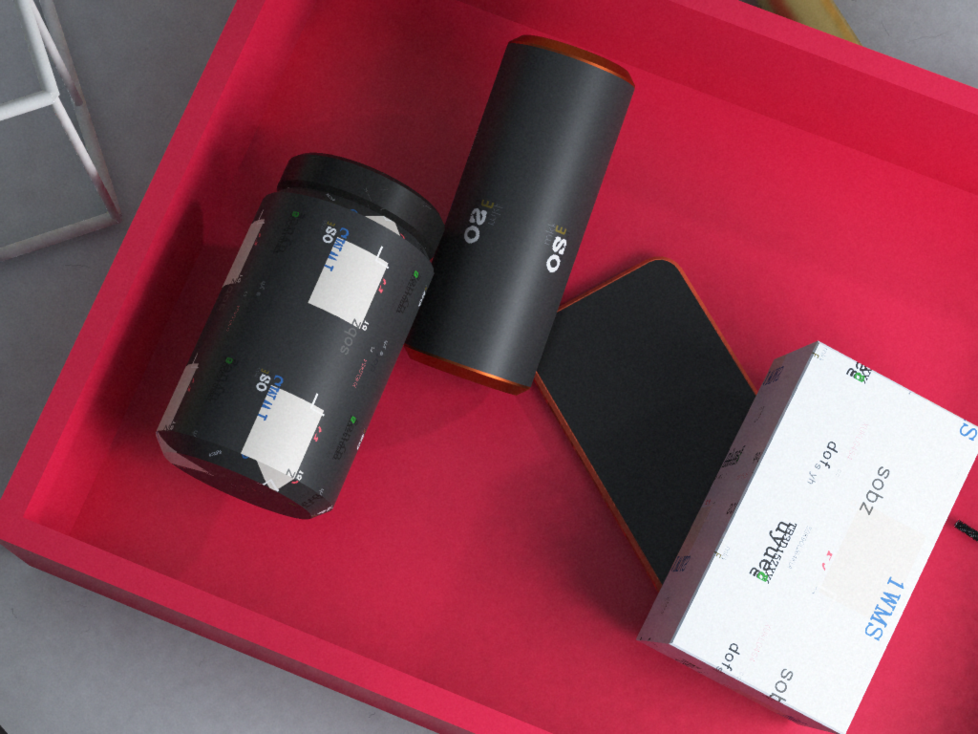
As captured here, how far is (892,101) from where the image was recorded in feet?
2.571

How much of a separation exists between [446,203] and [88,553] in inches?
8.54

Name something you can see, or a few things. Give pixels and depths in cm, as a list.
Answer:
- box (812, 537): 72.0 cm
- jar (304, 336): 72.1 cm

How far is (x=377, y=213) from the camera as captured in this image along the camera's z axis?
2.429 ft

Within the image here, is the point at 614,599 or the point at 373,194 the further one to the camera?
the point at 614,599

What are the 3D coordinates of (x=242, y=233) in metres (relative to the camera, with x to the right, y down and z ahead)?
(-0.103, -0.055, 0.827)

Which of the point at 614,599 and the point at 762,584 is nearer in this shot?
the point at 762,584

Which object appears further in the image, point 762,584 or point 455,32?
point 455,32

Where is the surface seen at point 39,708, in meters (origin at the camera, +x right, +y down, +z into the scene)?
(-0.176, 0.134, 0.780)

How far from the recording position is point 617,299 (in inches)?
31.98

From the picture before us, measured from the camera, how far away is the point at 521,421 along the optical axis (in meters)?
0.807

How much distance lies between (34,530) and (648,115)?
0.309m

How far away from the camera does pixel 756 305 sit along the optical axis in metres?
0.821

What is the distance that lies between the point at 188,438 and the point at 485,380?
0.119 m

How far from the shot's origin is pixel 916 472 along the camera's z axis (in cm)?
72.7

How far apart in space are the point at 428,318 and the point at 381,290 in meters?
0.039

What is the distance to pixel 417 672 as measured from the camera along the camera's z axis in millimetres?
781

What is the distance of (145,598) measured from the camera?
717 mm
